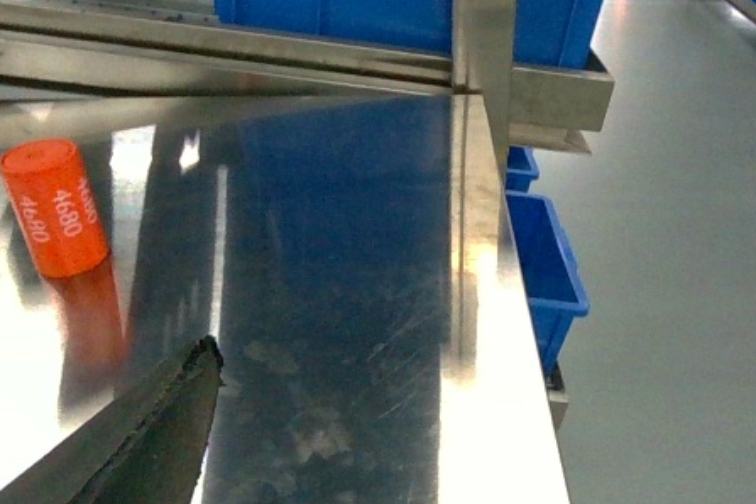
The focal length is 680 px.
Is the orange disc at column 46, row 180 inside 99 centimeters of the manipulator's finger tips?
Yes
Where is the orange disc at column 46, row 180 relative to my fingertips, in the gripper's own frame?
25.7 centimeters to the left / 13.2 centimeters down / 29.7 centimeters forward
